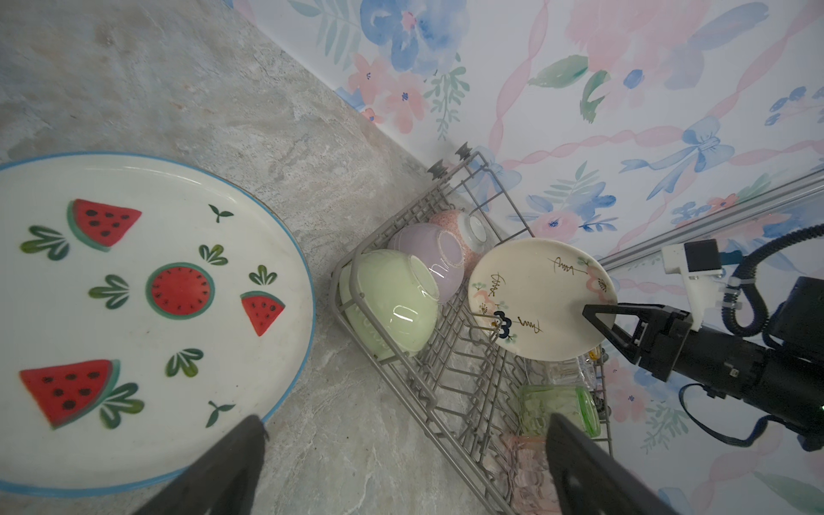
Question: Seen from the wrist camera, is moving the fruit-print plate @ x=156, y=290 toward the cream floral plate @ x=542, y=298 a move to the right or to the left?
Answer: Right

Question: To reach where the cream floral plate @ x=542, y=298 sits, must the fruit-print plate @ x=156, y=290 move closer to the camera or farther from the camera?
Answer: Farther

